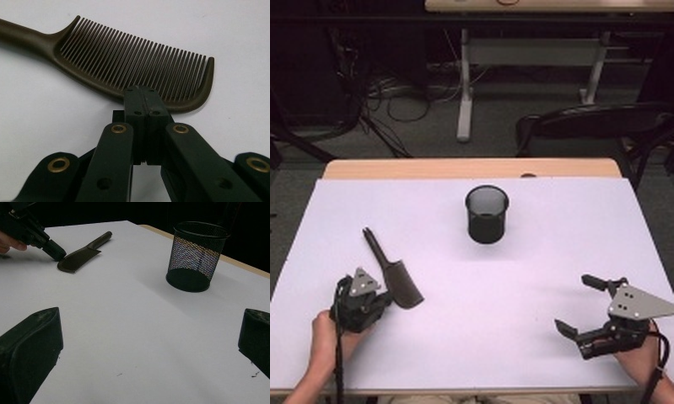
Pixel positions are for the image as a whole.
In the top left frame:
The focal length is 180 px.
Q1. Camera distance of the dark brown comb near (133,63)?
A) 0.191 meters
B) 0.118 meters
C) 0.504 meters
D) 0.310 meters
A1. B

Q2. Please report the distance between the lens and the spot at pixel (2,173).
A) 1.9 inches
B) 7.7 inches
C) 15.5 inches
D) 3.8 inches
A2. D

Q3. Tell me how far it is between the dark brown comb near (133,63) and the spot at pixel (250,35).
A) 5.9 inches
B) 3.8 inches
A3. B

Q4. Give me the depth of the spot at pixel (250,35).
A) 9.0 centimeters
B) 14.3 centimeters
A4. B

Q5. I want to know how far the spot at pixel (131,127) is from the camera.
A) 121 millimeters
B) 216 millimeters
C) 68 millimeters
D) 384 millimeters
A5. C

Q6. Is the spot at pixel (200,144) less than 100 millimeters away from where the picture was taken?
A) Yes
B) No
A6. A

